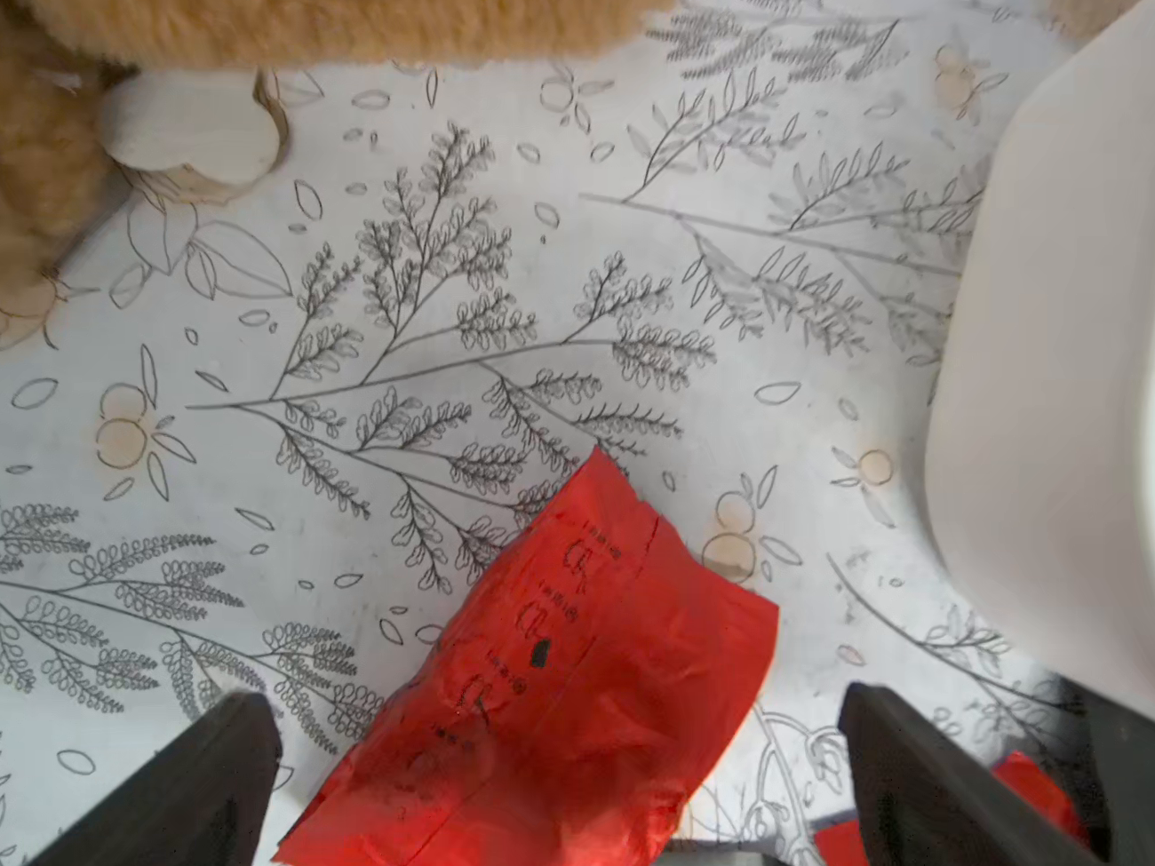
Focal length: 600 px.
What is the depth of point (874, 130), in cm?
15.5
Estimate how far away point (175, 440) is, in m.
0.133
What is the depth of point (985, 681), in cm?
14.1
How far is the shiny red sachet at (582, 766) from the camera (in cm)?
10.7
